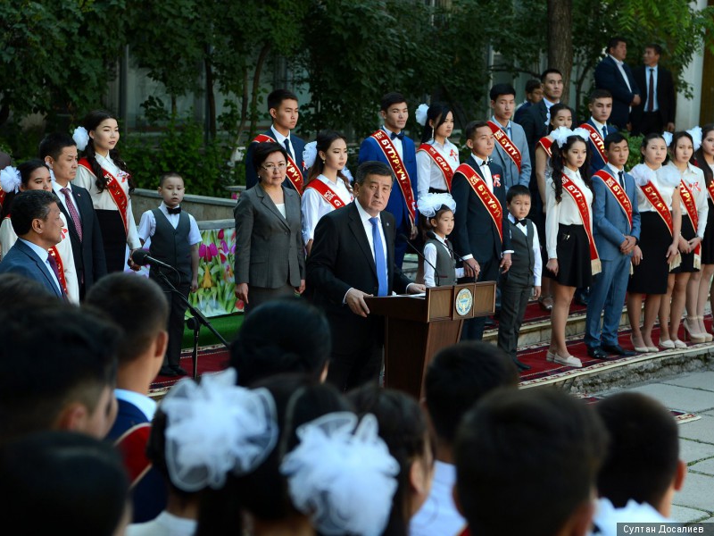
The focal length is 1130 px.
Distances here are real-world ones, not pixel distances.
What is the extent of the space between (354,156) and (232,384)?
10.8m

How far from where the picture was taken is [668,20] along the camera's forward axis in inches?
432

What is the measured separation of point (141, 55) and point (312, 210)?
5011 millimetres

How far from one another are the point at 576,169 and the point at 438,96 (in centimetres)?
728

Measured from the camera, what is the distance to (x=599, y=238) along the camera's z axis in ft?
27.0

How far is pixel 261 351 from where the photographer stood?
2.62 meters

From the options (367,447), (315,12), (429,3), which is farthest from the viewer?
(429,3)

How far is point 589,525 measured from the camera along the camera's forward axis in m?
1.84

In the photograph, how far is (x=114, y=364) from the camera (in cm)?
227

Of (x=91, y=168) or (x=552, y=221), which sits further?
(x=552, y=221)

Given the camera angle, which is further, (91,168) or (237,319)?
(237,319)

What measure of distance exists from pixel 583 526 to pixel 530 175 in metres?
7.48

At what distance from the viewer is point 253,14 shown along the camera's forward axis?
11963 millimetres

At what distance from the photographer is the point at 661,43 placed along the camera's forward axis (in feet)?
47.5

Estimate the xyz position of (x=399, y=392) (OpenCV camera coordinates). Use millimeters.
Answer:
(87, 255, 2325)

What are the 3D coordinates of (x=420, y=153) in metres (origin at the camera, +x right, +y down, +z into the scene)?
(0.46, -0.82, 8.11)

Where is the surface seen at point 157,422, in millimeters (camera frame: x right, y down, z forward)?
(-402, 312, 2277)

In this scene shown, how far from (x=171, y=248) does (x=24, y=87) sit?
10.6 ft

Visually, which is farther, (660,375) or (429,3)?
(429,3)

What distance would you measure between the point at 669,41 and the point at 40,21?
8954 millimetres

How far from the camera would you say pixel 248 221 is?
6.37 meters

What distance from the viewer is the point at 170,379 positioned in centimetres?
699

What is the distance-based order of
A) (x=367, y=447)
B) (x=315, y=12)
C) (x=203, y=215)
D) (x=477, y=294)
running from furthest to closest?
(x=315, y=12) > (x=203, y=215) > (x=477, y=294) > (x=367, y=447)
